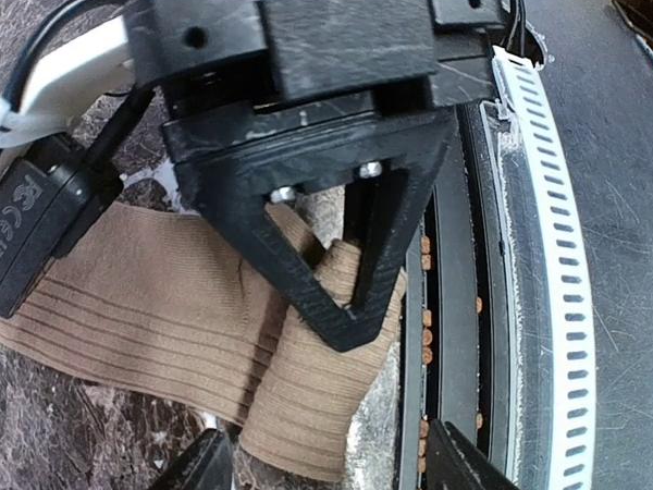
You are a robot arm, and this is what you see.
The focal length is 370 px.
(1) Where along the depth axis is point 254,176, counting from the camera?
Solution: Around 2.9 inches
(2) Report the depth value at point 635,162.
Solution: Around 9.5 inches
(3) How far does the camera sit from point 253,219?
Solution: Around 3.1 inches
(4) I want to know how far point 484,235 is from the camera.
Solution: Around 7.3 inches
